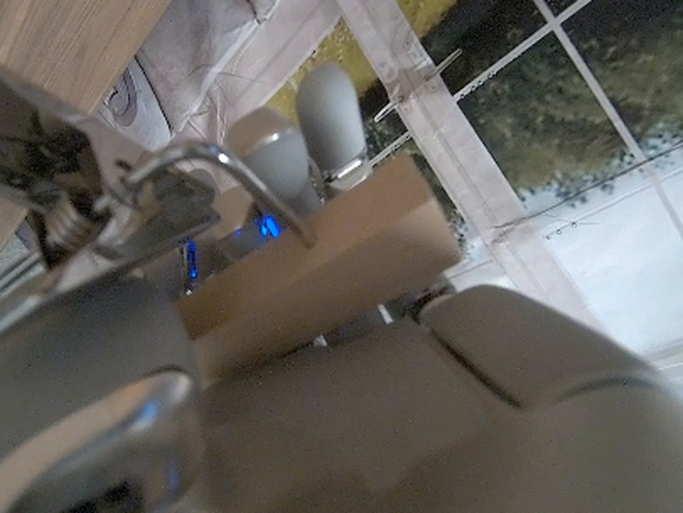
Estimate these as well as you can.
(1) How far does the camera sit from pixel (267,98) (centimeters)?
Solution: 42.0 centimeters.
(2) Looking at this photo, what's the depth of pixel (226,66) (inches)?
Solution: 16.6 inches.
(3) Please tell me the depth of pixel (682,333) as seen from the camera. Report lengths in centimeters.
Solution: 40.7 centimeters.
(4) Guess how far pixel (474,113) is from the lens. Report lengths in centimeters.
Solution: 34.3 centimeters.
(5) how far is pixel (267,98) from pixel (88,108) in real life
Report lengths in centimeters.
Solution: 25.9 centimeters.
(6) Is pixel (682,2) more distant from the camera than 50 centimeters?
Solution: No.
